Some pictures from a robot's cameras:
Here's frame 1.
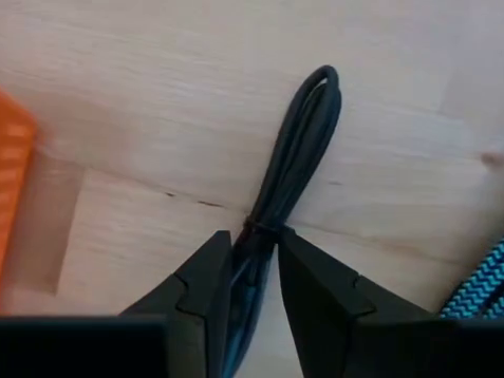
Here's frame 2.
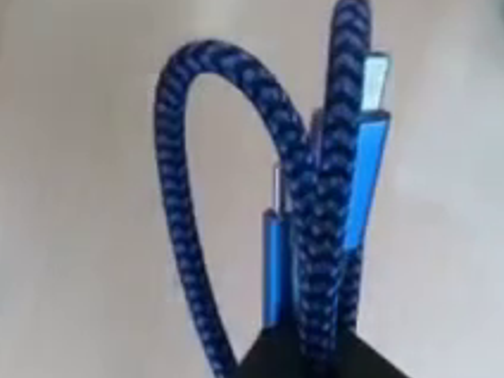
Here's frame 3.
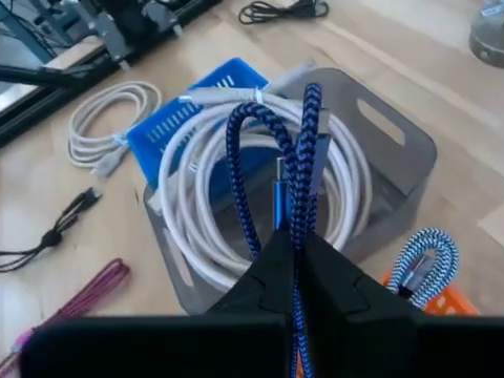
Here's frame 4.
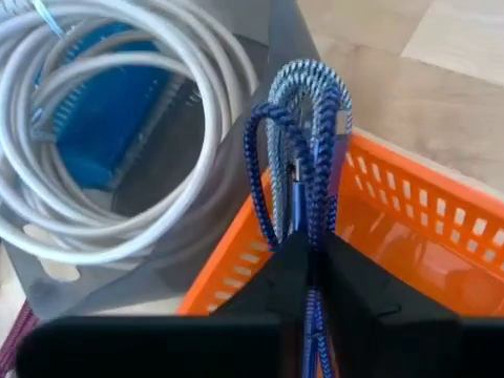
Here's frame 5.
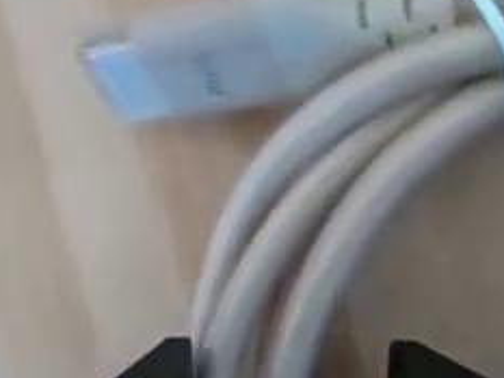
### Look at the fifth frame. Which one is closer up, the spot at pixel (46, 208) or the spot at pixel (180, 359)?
spot at pixel (180, 359)

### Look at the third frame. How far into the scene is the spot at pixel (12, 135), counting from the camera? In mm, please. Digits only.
580

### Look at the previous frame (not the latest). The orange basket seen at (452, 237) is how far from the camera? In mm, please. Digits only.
134

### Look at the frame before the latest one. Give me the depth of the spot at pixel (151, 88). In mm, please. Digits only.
275

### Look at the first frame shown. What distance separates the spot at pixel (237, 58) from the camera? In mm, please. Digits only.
111

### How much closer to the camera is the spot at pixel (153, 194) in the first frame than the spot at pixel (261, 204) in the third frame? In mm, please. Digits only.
223

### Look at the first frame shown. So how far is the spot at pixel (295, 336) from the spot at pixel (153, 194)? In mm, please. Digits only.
62

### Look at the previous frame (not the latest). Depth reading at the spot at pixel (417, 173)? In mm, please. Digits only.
113

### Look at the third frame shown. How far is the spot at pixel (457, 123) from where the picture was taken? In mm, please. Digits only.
309

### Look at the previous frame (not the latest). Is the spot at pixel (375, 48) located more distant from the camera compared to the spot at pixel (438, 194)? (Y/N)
Y

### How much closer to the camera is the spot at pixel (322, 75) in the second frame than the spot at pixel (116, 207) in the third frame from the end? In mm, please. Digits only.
236

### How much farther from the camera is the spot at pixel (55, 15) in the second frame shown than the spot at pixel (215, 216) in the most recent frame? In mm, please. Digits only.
25

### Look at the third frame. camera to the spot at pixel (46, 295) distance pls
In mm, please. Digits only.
375

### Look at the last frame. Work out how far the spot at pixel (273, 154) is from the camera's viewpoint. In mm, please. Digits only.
102

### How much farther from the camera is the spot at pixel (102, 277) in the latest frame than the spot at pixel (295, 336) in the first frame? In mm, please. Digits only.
39

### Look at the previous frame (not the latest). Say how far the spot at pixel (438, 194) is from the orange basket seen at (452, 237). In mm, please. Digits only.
31

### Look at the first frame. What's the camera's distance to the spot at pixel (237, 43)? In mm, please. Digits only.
111

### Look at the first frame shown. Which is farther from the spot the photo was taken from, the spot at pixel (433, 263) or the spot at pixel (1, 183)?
spot at pixel (433, 263)

